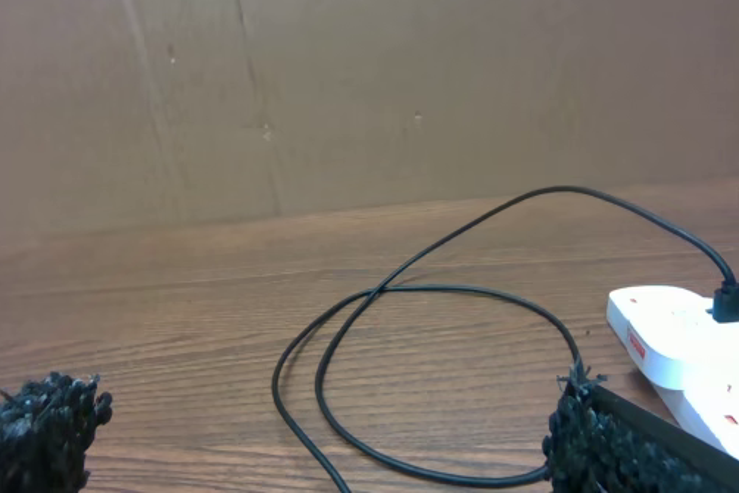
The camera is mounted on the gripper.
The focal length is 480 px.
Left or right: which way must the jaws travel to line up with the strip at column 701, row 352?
right
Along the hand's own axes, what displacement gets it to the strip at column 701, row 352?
20.8 centimeters to the right, 10.3 centimeters down, 14.2 centimeters forward
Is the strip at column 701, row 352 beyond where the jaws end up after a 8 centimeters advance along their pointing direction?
yes
